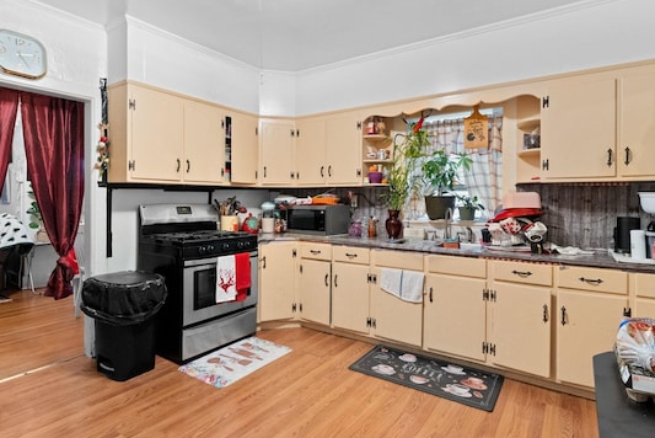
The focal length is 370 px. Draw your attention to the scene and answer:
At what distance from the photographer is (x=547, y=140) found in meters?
2.81

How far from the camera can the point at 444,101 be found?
333cm

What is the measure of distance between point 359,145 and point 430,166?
2.45 ft

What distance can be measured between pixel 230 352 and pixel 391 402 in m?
1.48

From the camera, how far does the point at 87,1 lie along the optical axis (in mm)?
2810

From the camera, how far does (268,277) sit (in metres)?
3.73

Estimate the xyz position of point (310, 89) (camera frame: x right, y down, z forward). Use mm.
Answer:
(-194, -1474, 4209)

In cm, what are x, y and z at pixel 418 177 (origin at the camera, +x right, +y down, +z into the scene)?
(92, -42, 377)

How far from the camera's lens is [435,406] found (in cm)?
247

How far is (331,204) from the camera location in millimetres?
3929

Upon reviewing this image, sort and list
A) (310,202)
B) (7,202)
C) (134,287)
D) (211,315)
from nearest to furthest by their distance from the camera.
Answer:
(134,287), (211,315), (310,202), (7,202)

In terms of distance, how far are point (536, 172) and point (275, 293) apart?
261 cm

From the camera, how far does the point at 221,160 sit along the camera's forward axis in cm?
381

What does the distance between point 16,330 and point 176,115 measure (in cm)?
266

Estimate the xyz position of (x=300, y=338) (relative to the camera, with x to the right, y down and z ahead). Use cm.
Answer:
(-26, 114, 363)

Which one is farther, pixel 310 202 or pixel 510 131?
pixel 310 202

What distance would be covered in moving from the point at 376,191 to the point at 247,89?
1811 millimetres

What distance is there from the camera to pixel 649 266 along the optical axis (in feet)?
7.42

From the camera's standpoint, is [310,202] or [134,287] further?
[310,202]

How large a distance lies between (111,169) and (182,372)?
178 cm

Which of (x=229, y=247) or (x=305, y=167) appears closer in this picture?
(x=229, y=247)

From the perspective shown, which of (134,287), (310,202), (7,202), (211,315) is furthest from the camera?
(7,202)

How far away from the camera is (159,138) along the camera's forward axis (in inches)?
130
